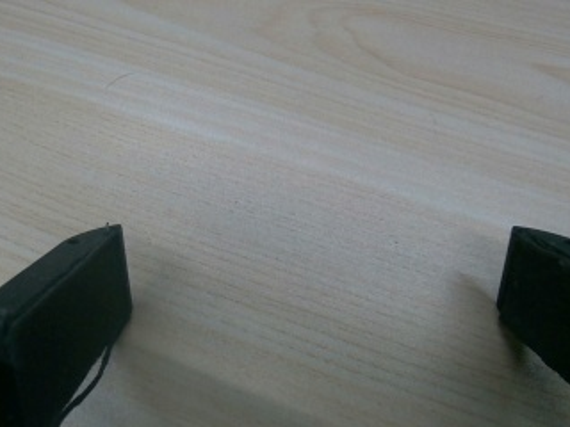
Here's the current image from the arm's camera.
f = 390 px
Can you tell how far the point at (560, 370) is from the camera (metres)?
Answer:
0.071
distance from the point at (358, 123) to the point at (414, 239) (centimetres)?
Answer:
4.2
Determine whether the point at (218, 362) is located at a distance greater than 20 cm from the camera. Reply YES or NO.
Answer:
NO.
